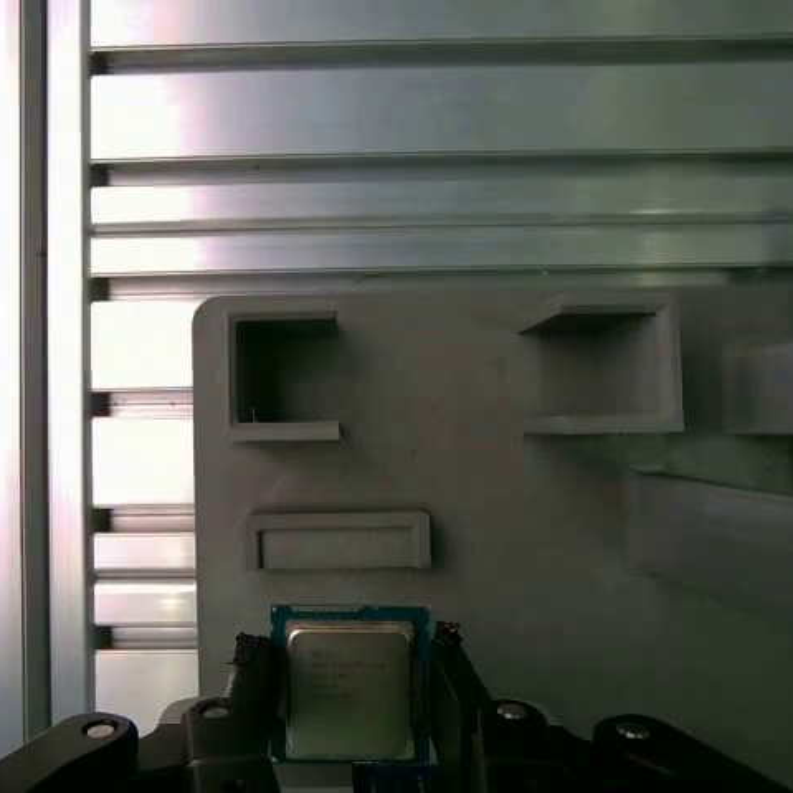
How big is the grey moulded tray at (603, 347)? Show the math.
True span ≈ 3.8 cm
Opposite edges: (600, 296), (603, 433)
Span in pixels = √((603 - 600)² + (433 - 296)²) = 137 px
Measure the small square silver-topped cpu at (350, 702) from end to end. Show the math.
True span ≈ 3.1 cm
Opposite edges: (350, 622), (350, 759)
Span in pixels = 759 - 622 = 137 px
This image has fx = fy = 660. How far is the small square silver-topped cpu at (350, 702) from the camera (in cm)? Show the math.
Depth = focal length · true span / span in pixels = 660 · 3.1 / 137 = 14.9 cm
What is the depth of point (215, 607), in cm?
21.5
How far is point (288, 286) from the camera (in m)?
0.226
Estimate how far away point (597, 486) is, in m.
0.215
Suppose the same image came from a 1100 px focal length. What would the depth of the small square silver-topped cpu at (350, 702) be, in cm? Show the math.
Depth = focal length · true span / span in pixels = 1100 · 3.1 / 137 = 24.9 cm
